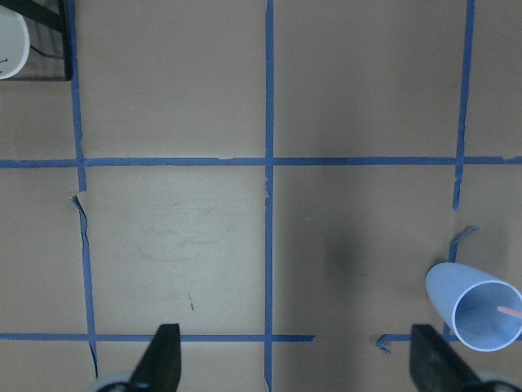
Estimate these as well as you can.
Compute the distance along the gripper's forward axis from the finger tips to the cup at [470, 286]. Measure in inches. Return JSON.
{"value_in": 9.1}
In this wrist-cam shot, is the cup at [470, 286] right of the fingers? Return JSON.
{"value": true}
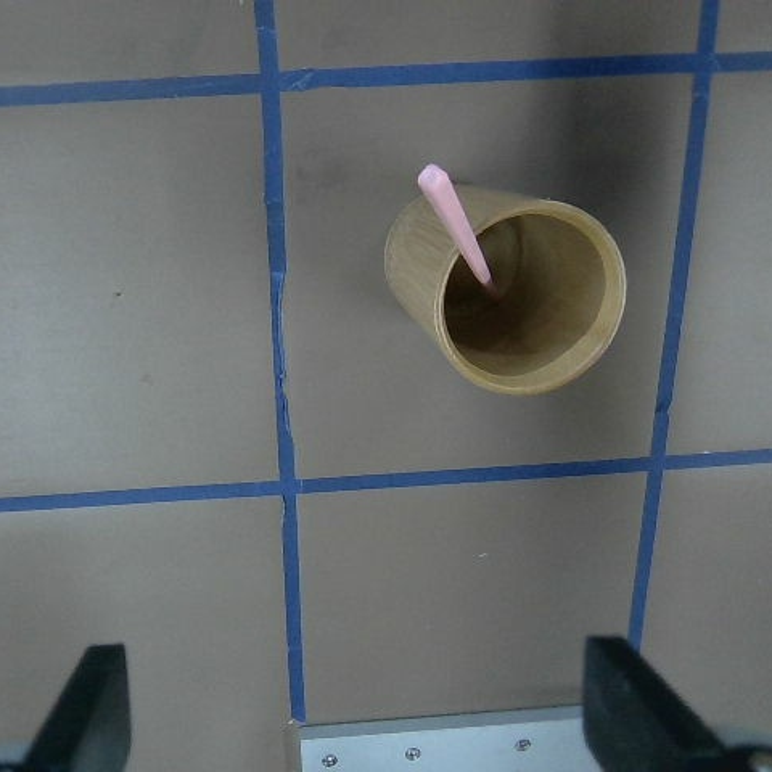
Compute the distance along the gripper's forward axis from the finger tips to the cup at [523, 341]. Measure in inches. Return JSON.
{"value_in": 8.4}
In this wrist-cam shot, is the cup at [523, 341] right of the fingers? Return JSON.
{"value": true}
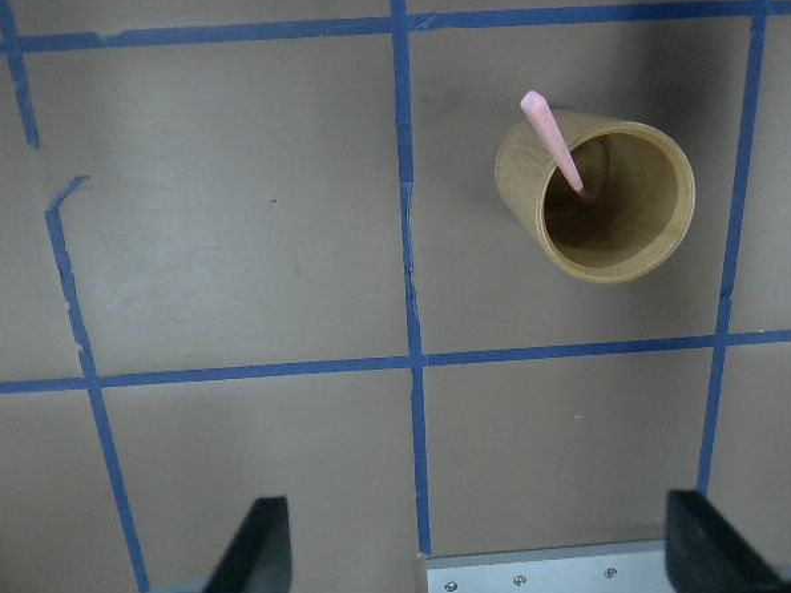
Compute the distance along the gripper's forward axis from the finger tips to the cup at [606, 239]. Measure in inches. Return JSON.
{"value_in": 8.4}
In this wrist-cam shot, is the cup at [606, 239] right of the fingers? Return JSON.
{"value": true}
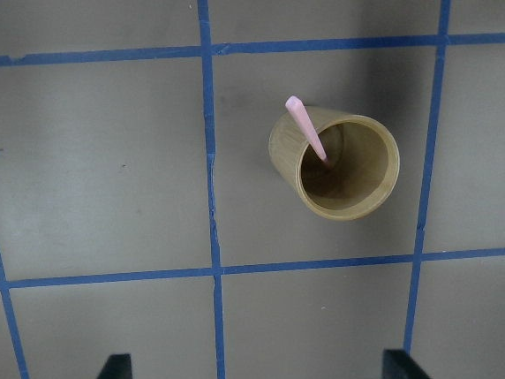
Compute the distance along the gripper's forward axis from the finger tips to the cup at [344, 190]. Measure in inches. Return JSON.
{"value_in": 8.6}
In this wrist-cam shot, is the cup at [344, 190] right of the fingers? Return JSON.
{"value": true}
